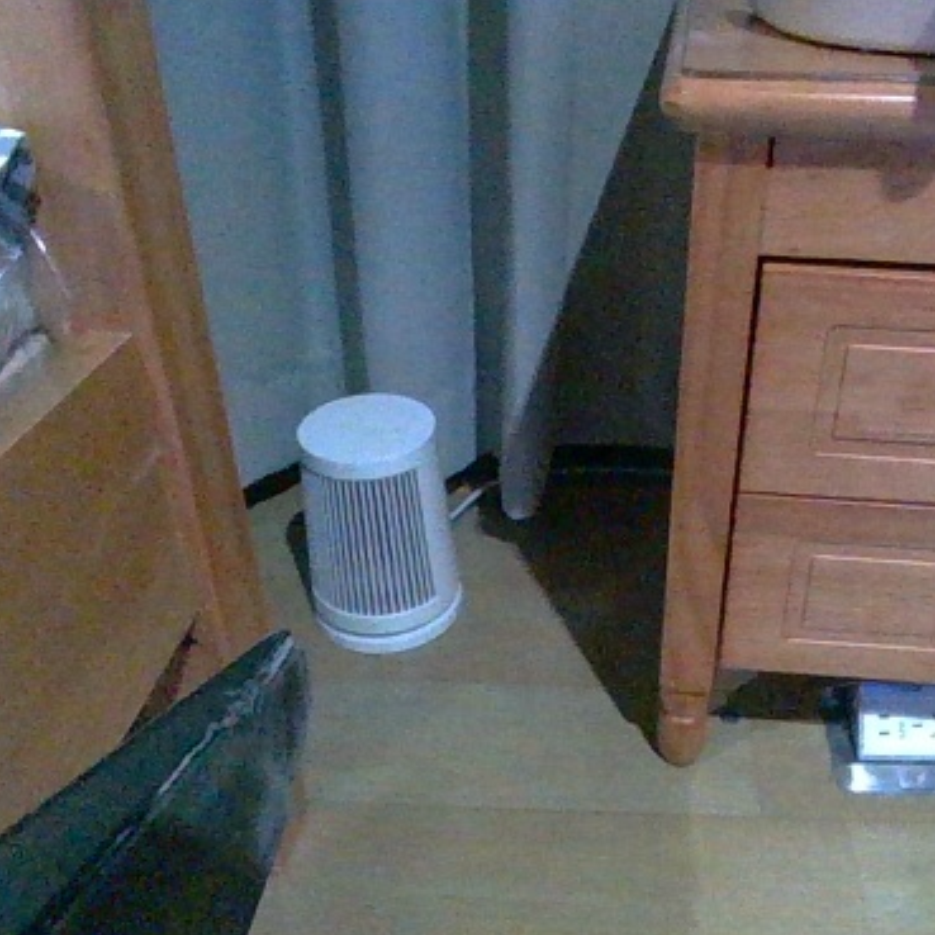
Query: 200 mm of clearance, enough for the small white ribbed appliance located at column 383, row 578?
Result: yes
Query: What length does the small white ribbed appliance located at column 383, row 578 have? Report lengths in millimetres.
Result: 225 mm
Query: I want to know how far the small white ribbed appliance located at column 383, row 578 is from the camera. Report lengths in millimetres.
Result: 855 mm
